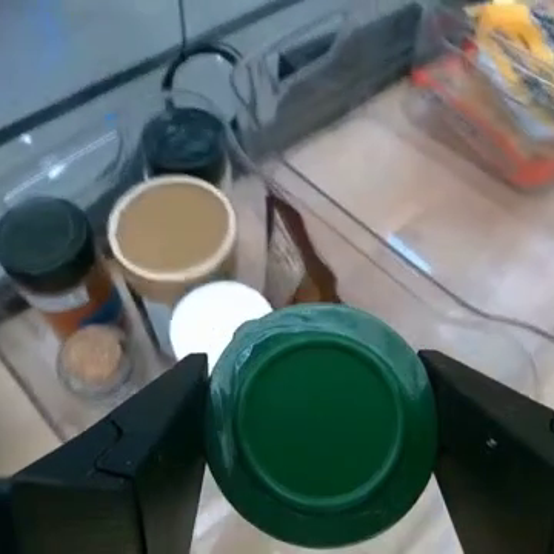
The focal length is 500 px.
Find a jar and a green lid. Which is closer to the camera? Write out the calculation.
Jar: pixel (40, 233), depth ≈ 22.7 cm
Green lid: pixel (322, 407), depth ≈ 8.7 cm
Depths: 8.7 < 22.7
Closer to the camera: green lid
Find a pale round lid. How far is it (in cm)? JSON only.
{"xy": [208, 314], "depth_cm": 21.8}
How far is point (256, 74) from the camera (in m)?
0.346
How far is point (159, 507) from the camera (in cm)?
6.8
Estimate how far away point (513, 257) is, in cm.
35.1
